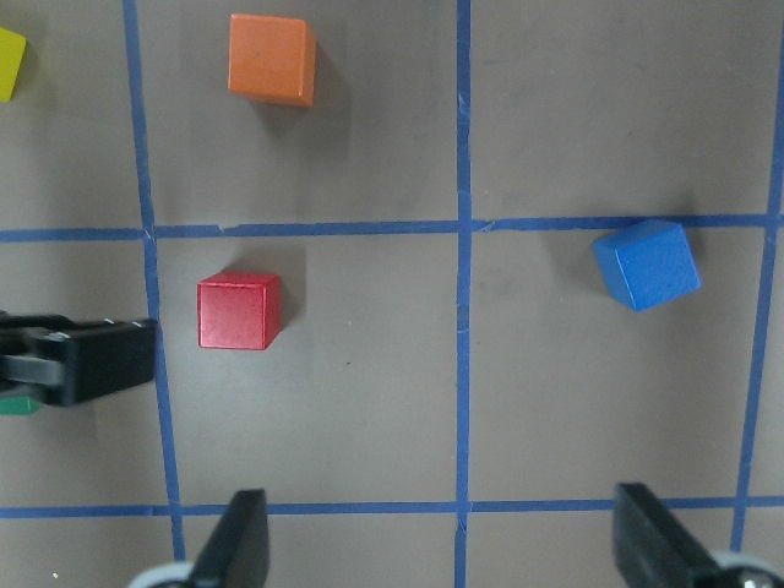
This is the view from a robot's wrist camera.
If a scanner bar swept this photo starting at its right side, which would it pass over later, the blue block at (646, 260) or the red block at (238, 303)? the red block
Gripper's trailing side when heading for the red block at (238, 303), camera view: right or left? right
Suppose you trimmed away the right half of the picture. Would most of the blue block at (646, 260) remain? no
